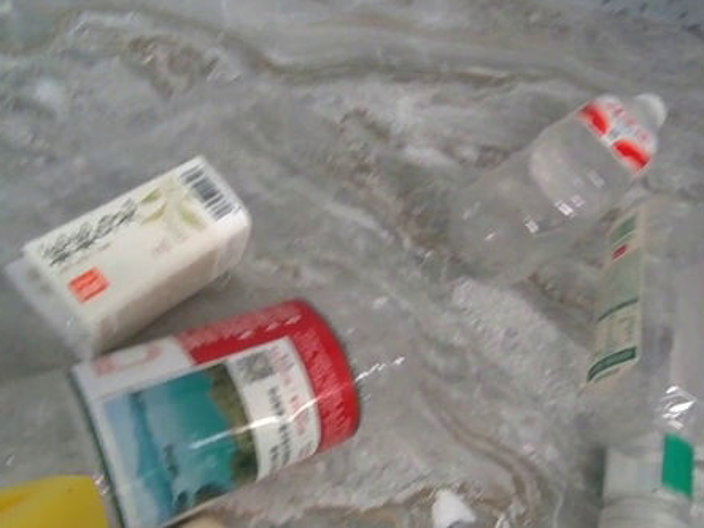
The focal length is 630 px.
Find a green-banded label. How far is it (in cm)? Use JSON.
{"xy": [617, 317], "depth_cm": 33.7}
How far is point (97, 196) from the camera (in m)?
0.30
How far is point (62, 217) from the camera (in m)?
0.29
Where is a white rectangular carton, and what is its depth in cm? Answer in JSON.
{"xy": [134, 253], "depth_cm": 23.9}
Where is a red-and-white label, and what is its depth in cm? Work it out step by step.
Pixel: (617, 134)
Opposite edges: (591, 104), (650, 160)
Span in the image = √((650 - 591)² + (160 - 104)²) = 81 px
True span ≈ 5.2 cm
Distance = focal length × true span / span in the image = 630 × 5.2 / 81 = 40.4 cm
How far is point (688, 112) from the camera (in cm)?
57.2
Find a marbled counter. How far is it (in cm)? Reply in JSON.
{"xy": [366, 54], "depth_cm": 43.4}
